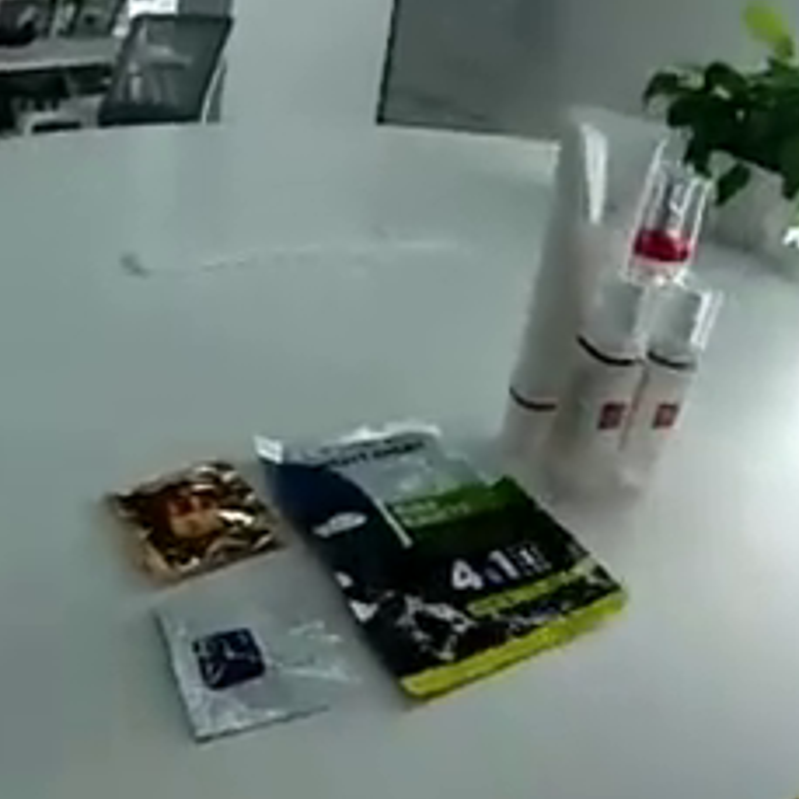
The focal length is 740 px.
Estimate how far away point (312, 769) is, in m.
0.230
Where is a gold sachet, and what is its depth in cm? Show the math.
Position in the image: (197, 518)
Endpoints: (137, 541), (259, 498)
Apparent size = √((259 − 137)² + (541 − 498)²) = 129 px
True size ≈ 5.9 cm
Depth = focal length × true size / apparent size = 740 × 5.9 / 129 = 33.8 cm
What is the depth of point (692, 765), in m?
0.243
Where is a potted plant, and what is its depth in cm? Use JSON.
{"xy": [783, 137], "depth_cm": 80.9}
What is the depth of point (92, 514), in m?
0.314
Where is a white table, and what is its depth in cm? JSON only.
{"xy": [29, 587], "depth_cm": 27.3}
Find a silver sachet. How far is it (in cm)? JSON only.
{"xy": [249, 661], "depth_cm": 26.3}
